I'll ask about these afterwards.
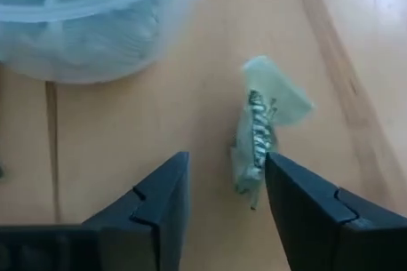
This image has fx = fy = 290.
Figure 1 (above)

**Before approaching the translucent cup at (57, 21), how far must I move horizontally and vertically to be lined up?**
3.9 centimeters to the left / 5.4 centimeters up

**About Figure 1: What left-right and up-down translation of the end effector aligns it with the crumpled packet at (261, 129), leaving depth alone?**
0.9 centimeters to the right / 1.5 centimeters up

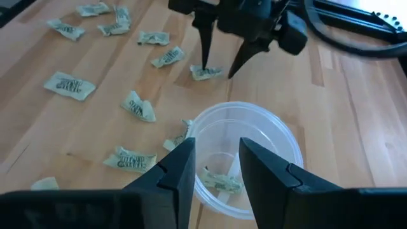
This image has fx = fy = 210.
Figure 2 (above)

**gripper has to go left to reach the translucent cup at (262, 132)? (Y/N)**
N

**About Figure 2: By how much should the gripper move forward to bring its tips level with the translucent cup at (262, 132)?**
10.4 centimeters

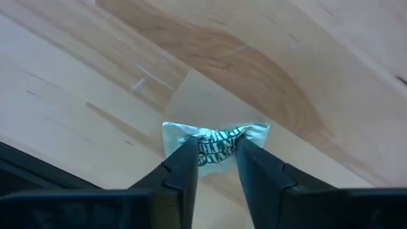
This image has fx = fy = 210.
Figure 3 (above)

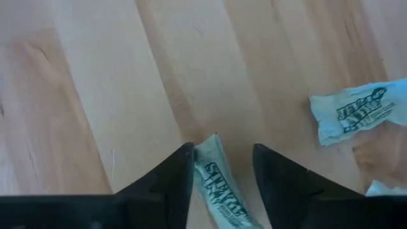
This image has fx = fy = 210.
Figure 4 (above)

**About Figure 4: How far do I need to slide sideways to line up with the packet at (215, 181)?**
0.5 centimeters to the left

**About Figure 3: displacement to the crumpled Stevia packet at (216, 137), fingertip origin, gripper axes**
0.3 centimeters to the left / 0.7 centimeters up / 0.1 centimeters back

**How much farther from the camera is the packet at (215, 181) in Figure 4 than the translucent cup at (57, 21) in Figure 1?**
5.3 centimeters

